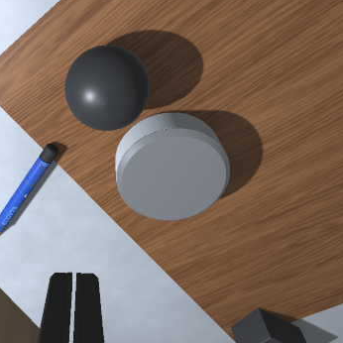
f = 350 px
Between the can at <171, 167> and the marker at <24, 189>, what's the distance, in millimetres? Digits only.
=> 127
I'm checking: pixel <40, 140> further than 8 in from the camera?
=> yes
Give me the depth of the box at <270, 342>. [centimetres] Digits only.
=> 40.8
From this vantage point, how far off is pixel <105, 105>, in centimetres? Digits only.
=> 20.9
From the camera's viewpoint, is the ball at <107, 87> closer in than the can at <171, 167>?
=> yes
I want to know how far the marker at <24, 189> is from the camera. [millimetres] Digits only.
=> 286
